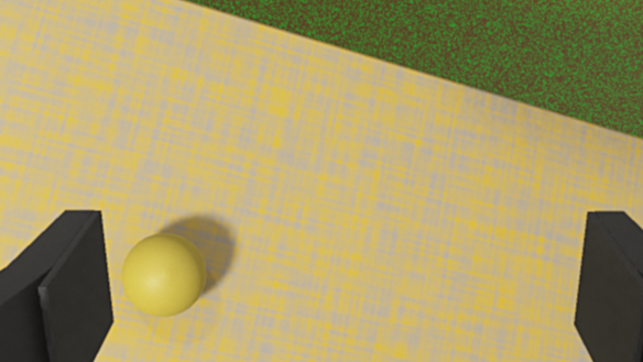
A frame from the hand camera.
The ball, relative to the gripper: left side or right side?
left
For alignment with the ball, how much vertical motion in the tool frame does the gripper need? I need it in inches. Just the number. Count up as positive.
-4.6
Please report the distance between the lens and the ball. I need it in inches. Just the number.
15.3
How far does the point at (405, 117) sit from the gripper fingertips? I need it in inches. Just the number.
13.6
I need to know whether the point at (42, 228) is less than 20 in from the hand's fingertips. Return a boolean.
True
